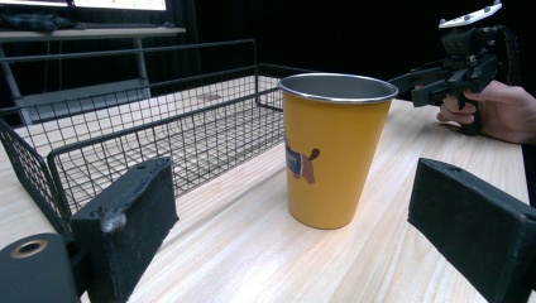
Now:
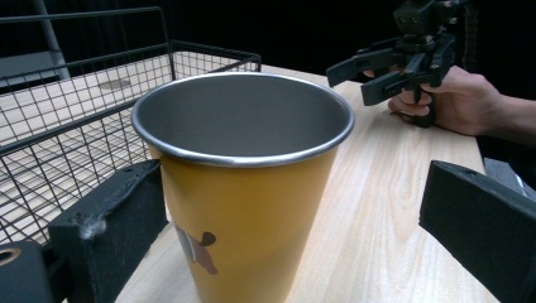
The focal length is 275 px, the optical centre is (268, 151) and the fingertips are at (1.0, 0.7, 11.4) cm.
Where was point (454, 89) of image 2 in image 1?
[495, 97]
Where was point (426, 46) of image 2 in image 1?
[469, 63]
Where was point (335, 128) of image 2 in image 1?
[384, 93]
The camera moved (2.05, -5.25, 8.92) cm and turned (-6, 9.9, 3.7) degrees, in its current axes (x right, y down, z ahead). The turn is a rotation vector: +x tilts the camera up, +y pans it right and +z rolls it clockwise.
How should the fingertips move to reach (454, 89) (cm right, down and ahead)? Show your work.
In image 1: (495, 97)
Lens distortion: small
With the camera's turn undone = (495, 97) rotated by (6, -9.9, -3.7) degrees = (425, 62)
Parallax in x = 425 - 454 = -29 px
Pixels from centre = 425 - 268 = 157 px
Depth = (focal length * move right - pixels from centre * move ahead) / parallax = (275 * 2.05 - 157 * 8.92) / (-29) = (563.75 - 1400.44) / (-29) = -836.69 / (-29) = 28.9 cm
Right of the camera ≈ 19.8 cm
Down from the camera ≈ -6.6 cm
From the fingertips = (right, down, depth) - fingertips = (19.8, -6.6, 28.9) - (1.0, 0.7, 11.4) = (18.8, -7.3, 17.5) cm
Would closing now pinch that exact spot? no
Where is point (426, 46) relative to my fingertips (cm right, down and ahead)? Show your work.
In image 1: (469, 63)
Lens distortion: small
With the camera's turn undone = (469, 63) rotated by (6, -9.9, -3.7) degrees = (404, 30)
Parallax in x = 404 - 426 = -22 px
Pixels from centre = 404 - 268 = 136 px
Depth = (focal length * move right - pixels from centre * move ahead) / parallax = (275 * 2.05 - 136 * 8.92) / (-22) = (563.75 - 1213.12) / (-22) = -649.37 / (-22) = 29.5 cm
Right of the camera ≈ 17.2 cm
Down from the camera ≈ -11.4 cm
From the fingertips = (right, down, depth) - fingertips = (17.2, -11.4, 29.5) - (1.0, 0.7, 11.4) = (16.2, -12.1, 18.1) cm
Would closing now pinch that exact spot? no
